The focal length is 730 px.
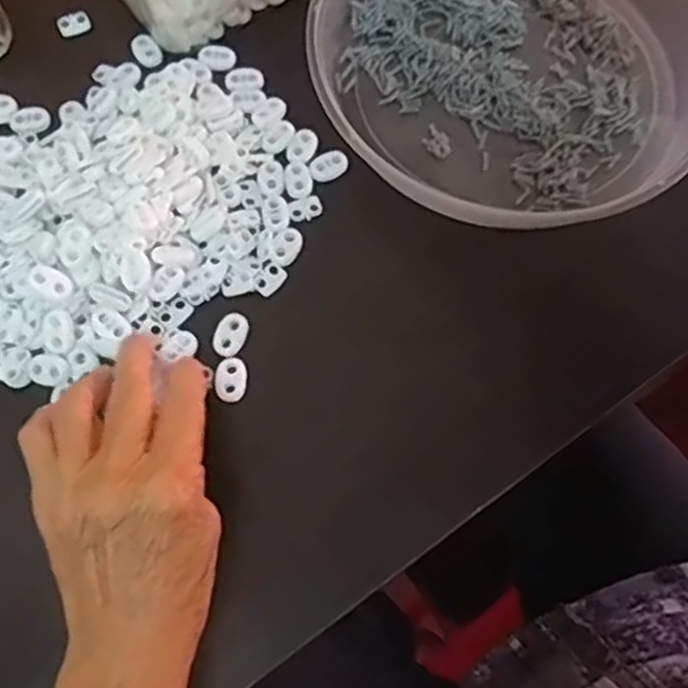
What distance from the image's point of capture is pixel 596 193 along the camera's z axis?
1.359 ft

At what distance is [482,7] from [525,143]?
103 millimetres

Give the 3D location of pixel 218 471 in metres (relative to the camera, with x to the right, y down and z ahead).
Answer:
(-0.062, 0.063, 0.358)

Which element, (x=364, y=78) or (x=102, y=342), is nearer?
(x=102, y=342)

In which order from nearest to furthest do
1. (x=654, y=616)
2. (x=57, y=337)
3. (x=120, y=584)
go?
(x=120, y=584) → (x=57, y=337) → (x=654, y=616)

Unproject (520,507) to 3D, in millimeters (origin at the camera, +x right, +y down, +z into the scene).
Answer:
(134, 124, 551)

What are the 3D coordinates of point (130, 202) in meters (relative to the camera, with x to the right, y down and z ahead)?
(-0.113, -0.075, 0.385)

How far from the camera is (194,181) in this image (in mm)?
401

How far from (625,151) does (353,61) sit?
0.17 meters

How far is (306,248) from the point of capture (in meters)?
0.40

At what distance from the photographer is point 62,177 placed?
39.4cm

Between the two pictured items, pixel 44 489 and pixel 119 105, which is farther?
pixel 119 105

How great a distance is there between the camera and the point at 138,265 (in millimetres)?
375

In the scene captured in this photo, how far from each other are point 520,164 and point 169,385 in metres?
0.24

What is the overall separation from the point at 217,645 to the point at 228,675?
1.4 centimetres

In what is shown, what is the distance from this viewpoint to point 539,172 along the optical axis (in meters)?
0.42

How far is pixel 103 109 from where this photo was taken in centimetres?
42.1

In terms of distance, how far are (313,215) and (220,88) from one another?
10.3 cm

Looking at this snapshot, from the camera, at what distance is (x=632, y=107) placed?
436 millimetres

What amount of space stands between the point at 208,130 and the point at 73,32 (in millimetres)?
123

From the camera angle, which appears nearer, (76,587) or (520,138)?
(76,587)

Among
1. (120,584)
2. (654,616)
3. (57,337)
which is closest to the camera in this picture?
(120,584)

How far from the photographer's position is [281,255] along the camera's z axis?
0.40 metres
